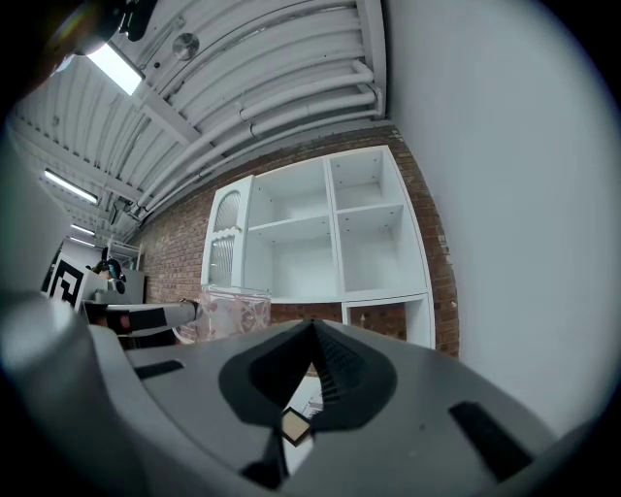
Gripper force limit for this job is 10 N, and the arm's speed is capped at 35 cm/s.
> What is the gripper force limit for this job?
The gripper force limit is 10 N.
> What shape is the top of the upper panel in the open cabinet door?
Arched, like a rounded window.
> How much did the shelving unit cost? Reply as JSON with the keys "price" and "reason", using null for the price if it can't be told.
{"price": null, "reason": "The photo doesn't show what the shelving unit cost."}
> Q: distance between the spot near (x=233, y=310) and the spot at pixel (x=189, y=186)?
2486 mm.
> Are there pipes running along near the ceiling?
Yes, there are.
